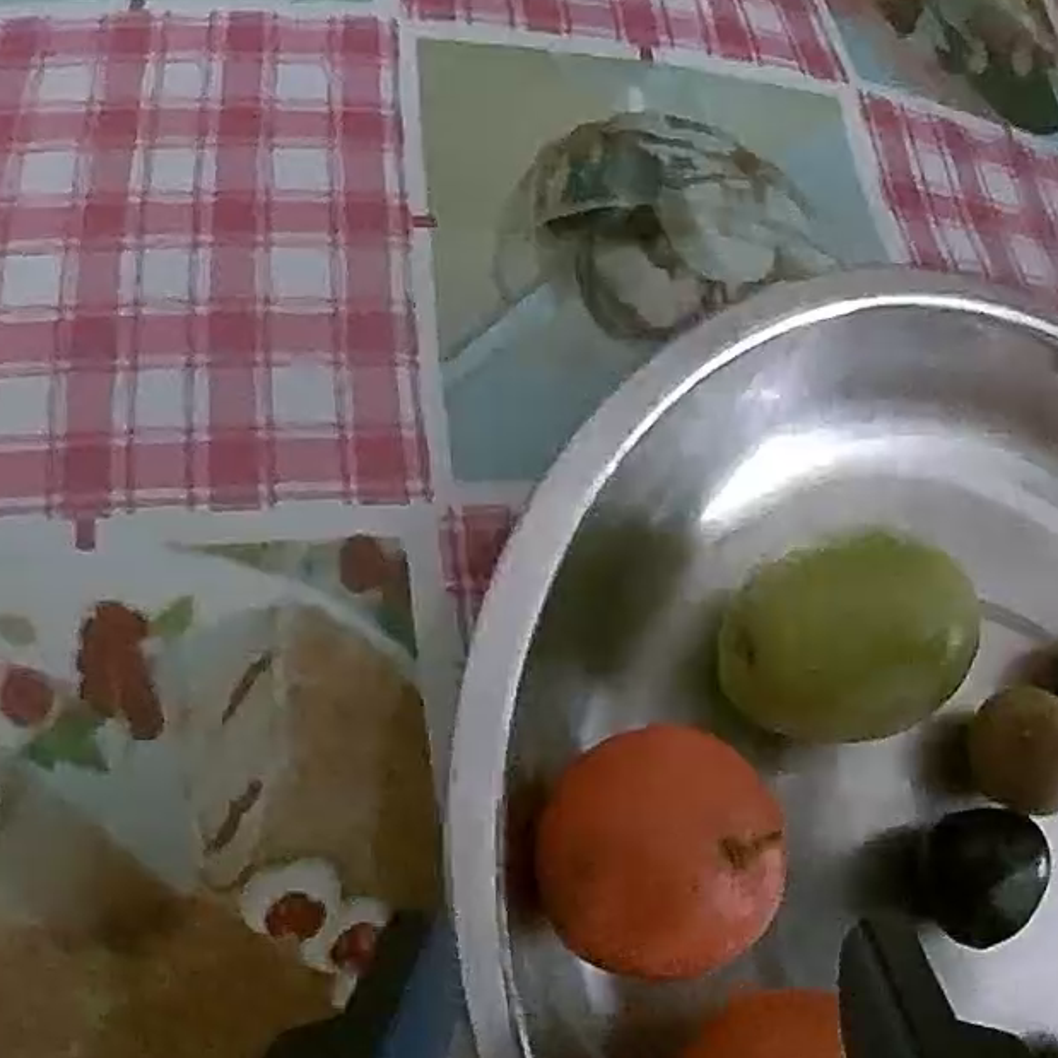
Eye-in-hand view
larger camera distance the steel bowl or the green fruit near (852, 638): The steel bowl.
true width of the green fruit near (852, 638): 4.7 cm.
